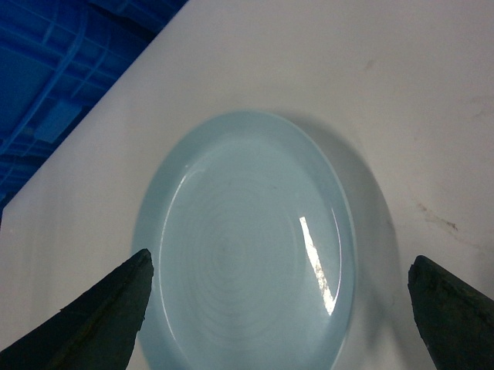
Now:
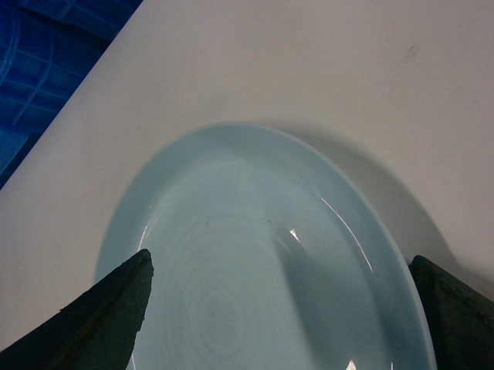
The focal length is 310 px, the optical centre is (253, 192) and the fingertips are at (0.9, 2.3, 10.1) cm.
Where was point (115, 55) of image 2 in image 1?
[160, 46]
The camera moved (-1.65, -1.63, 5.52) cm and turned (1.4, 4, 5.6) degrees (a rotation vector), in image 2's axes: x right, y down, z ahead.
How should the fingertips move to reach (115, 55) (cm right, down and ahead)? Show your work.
In image 1: (160, 46)
Lens distortion: small
With the camera's turn undone = (160, 46) rotated by (-1.4, -4, -5.6) degrees = (123, 63)
Disparity in x = 123 − 115 = 8 px, too small to triangulate
Depth ≈ 27.5 cm
Right of the camera ≈ -12.4 cm
Down from the camera ≈ -12.4 cm
Offset = (right, down, depth) − fingertips = (-12.4, -12.4, 27.5) − (0.9, 2.3, 10.1) = (-13.3, -14.7, 17.4) cm
Would the fingertips close on that exact spot? no
